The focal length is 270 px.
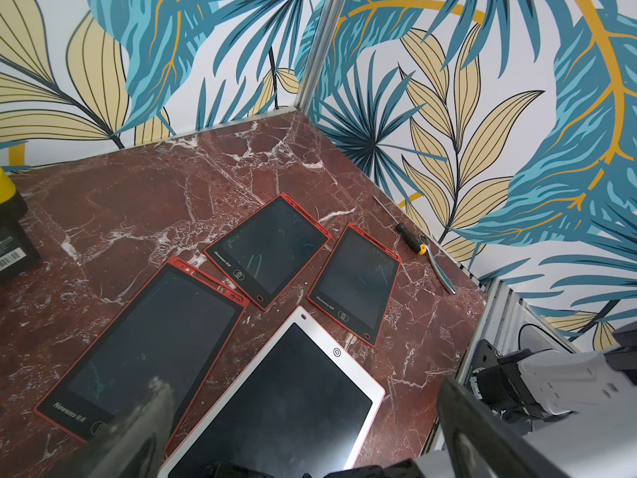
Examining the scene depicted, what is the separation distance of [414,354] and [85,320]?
1.696ft

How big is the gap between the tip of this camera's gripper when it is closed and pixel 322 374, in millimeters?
347

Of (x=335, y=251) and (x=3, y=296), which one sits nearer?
(x=3, y=296)

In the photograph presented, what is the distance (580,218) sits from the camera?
0.569 metres

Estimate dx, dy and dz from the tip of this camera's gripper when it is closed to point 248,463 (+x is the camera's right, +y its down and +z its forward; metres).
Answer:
(-0.080, 0.204, 0.224)

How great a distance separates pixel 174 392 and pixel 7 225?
259 mm

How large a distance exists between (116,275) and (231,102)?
1.530ft

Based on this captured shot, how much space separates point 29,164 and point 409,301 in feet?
2.356

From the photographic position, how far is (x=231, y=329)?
1.294 ft

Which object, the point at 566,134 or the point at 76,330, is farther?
the point at 566,134

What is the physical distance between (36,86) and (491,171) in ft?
2.771

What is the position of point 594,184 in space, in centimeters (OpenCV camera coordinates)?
(52.1, -9.7, 53.4)

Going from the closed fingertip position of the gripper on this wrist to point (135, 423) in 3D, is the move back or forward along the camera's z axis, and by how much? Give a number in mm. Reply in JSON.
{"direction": "back", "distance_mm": 23}

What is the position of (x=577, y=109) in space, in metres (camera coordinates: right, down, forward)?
(0.463, -0.218, 0.505)

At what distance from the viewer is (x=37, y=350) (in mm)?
298

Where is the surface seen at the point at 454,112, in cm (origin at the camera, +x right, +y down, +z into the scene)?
(30.7, -27.0, 62.3)

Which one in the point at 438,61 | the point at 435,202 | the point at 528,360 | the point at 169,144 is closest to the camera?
the point at 528,360

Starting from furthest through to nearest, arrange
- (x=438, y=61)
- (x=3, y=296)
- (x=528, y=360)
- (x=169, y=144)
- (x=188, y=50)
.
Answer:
(x=438, y=61) → (x=169, y=144) → (x=188, y=50) → (x=528, y=360) → (x=3, y=296)

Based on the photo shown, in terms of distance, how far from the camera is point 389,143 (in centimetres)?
74.9

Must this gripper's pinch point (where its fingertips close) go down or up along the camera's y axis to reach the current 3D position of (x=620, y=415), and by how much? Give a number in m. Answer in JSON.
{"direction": "down", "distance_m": 0.029}

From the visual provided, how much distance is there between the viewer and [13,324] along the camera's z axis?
301 mm

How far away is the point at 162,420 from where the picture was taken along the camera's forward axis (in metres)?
0.085

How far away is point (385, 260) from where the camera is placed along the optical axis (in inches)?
23.62

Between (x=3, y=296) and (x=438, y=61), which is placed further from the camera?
(x=438, y=61)

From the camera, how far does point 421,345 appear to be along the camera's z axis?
517 mm

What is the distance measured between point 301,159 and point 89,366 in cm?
55.7

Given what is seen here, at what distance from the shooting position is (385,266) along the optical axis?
58.9 centimetres
